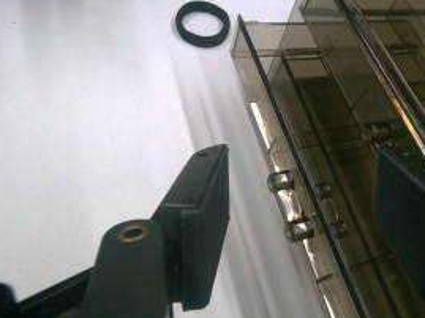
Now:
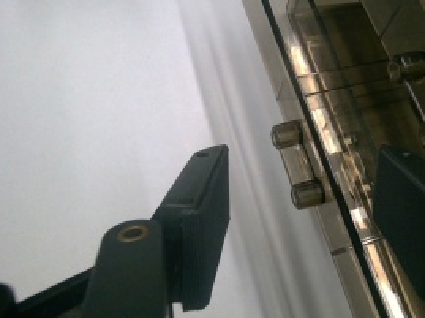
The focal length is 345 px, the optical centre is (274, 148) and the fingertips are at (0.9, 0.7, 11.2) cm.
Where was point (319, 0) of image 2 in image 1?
[296, 74]
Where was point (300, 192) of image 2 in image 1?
[294, 227]
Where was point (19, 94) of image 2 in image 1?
[22, 138]
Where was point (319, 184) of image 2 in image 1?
[308, 221]
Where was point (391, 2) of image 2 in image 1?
[356, 79]
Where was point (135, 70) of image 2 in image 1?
[133, 122]
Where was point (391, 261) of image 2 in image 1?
[371, 285]
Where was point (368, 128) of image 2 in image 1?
[340, 179]
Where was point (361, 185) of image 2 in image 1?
[337, 226]
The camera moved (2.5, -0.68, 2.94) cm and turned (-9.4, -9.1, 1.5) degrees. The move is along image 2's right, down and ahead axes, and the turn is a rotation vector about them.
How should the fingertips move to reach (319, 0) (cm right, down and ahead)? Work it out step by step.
In image 1: (296, 74)
Lens distortion: small
Corrected for the turn = (296, 74) rotated by (9.4, 9.1, -1.5) degrees = (352, 8)
Parallax in x = 352 − 319 = 33 px
Pixels from centre = 352 − 274 = 78 px
Depth = (focal length × move right − pixels from centre × move ahead) ÷ parallax = (345 × 2.5 − 78 × 2.94) ÷ 33 = (862.5 − 229.32) ÷ 33 = 633.18 ÷ 33 = 19.2 cm
Right of the camera = (x − centre x) × depth ÷ focal length = (319 − 274) × 19.2 ÷ 345 = 2.5 cm
Down from the camera = (y − centre y) × depth ÷ focal length = (0 − 148) × 19.2 ÷ 345 = -8.2 cm
From the fingertips = (right, down, depth) − fingertips = (2.5, -8.2, 19.2) − (0.9, 0.7, 11.2) = (1.6, -8.9, 8.0) cm
Would closing now pinch that exact spot? no
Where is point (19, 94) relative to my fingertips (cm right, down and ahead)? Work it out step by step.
In image 1: (22, 138)
Lens distortion: small
Corrected for the turn = (22, 138) rotated by (9.4, 9.1, -1.5) degrees = (94, 90)
Parallax in x = 94 − 19 = 75 px
Pixels from centre = 94 − 274 = -180 px
Depth = (focal length × move right − pixels from centre × move ahead) ÷ parallax = (345 × 2.5 − (-180) × 2.94) ÷ 75 = (862.5 − (-529.2)) ÷ 75 = 1391.7 ÷ 75 = 18.6 cm
Right of the camera = (x − centre x) × depth ÷ focal length = (19 − 274) × 18.6 ÷ 345 = -13.7 cm
Down from the camera = (y − centre y) × depth ÷ focal length = (94 − 148) × 18.6 ÷ 345 = -2.9 cm
From the fingertips = (right, down, depth) − fingertips = (-13.7, -2.9, 18.6) − (0.9, 0.7, 11.2) = (-14.6, -3.6, 7.4) cm
Would closing now pinch that exact spot? no
